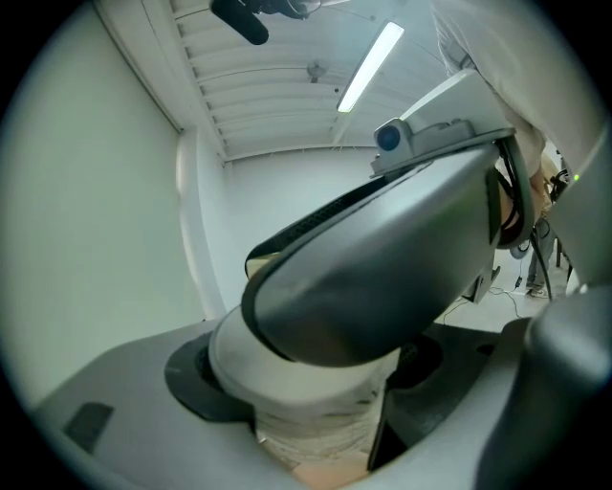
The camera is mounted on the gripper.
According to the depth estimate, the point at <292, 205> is 2.38 m from the camera.
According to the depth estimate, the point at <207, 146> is 1.43 m from the camera.
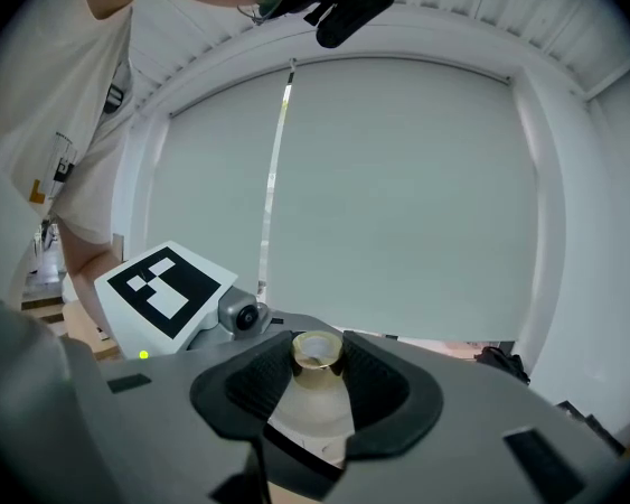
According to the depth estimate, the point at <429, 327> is 0.82 m from the camera.
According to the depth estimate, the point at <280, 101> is 1.00 m from the camera.
